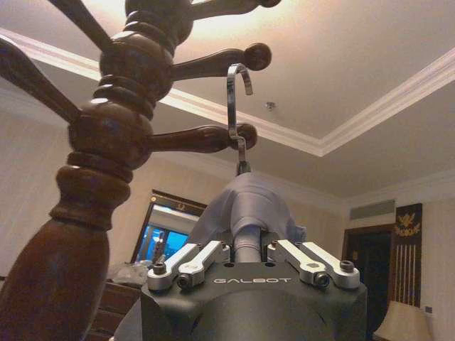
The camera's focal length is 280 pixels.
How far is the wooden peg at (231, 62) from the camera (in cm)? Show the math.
Actual size ≈ 11.8 cm
Opposite edges: (172, 74), (271, 54)
Apparent size = sqrt((271 - 172)^2 + (74 - 54)^2) = 101 px
Depth = focal length * actual size / apparent size = 280 * 11.8 / 101 = 32.7 cm
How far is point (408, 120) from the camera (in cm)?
197.2
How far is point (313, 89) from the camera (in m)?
2.105
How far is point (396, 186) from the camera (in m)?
3.052
